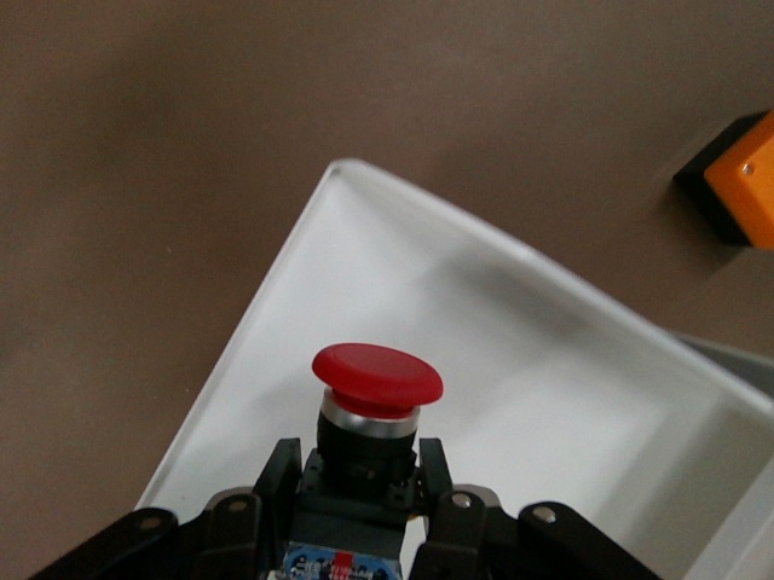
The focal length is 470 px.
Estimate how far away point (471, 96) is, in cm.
34.7
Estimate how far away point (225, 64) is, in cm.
32.7
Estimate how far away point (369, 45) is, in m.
0.335
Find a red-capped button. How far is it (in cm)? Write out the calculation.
Location: (377, 381)
Opposite edges: (312, 369), (440, 394)
Apparent size = √((440 - 312)² + (394 - 369)²) = 130 px
Real size ≈ 3.6 cm
Distance = focal length · real size / apparent size = 470 · 3.6 / 130 = 13.0 cm
